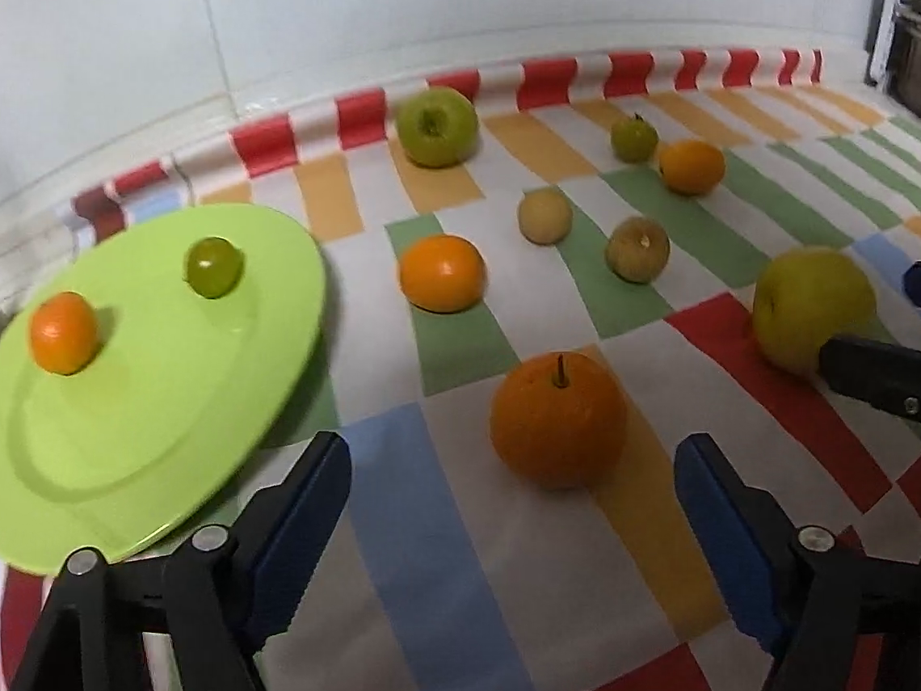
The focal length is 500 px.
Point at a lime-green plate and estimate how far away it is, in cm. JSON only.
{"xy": [103, 457], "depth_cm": 14.0}
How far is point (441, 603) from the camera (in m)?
0.119
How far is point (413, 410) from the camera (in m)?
0.168
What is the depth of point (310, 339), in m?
0.166
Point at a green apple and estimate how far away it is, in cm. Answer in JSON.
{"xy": [811, 296], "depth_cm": 14.7}
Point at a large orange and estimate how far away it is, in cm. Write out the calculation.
Location: (556, 409)
Opposite edges: (489, 421), (625, 421)
Size in pixels = 625 − 489 = 136 px
Physical size ≈ 3.8 cm
Depth = focal length × physical size ÷ size in pixels = 500 × 3.8 ÷ 136 = 14.0 cm
